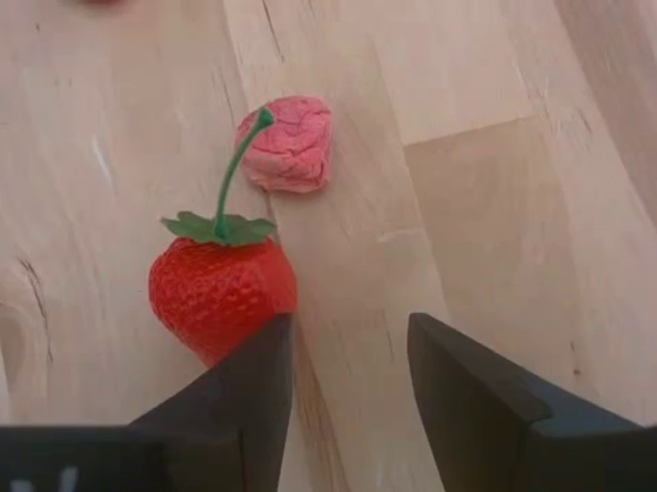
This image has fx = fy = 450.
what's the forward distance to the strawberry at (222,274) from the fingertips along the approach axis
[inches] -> 0.2 in
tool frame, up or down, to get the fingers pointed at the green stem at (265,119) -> up
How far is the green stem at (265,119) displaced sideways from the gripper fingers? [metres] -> left 0.025 m
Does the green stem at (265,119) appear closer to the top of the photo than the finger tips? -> yes
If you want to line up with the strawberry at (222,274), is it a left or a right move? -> left
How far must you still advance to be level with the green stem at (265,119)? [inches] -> 1.4 in
